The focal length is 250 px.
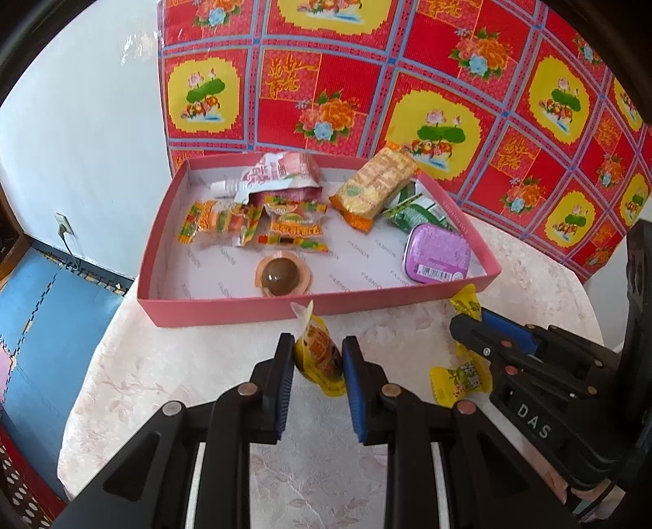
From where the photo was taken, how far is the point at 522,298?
213 millimetres

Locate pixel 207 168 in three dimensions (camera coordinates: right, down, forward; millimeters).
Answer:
(-110, -112, 221)

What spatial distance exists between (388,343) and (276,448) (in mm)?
97

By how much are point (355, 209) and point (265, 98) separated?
0.18 metres

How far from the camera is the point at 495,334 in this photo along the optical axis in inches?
4.53

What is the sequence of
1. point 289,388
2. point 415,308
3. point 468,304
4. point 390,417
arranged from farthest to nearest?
point 415,308
point 468,304
point 289,388
point 390,417

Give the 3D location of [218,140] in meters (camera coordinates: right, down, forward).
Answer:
(-0.131, -0.185, 0.282)

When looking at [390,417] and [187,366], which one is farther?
[187,366]

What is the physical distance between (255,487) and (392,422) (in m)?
0.09

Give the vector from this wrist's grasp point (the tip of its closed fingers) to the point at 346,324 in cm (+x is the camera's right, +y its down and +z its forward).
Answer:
(2.1, -0.3, 3.2)

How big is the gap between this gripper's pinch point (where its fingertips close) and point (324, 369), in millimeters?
29

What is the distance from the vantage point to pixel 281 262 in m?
0.17

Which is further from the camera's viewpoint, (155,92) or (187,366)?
(155,92)

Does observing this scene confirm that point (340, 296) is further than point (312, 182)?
No

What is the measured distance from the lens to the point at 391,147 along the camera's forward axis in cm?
22.9

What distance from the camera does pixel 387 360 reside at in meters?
0.15

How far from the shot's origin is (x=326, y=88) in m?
0.22

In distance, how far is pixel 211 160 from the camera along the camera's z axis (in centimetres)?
21.6

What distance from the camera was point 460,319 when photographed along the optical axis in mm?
140

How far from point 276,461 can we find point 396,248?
0.19 metres

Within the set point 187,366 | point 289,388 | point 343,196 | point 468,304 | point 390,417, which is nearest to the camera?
point 390,417

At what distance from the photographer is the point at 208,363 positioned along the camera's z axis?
0.427 feet

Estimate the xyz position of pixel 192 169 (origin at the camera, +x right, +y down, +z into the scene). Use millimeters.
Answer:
(-126, -110, 215)

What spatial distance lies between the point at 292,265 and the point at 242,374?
78 mm

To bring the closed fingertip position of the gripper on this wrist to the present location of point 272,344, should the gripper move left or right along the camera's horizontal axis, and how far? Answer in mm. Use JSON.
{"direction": "left", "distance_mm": 26}

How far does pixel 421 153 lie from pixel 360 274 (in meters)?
0.19

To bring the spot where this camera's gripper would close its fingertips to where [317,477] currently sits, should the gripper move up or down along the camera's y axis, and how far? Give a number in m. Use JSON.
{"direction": "down", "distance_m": 0.071}
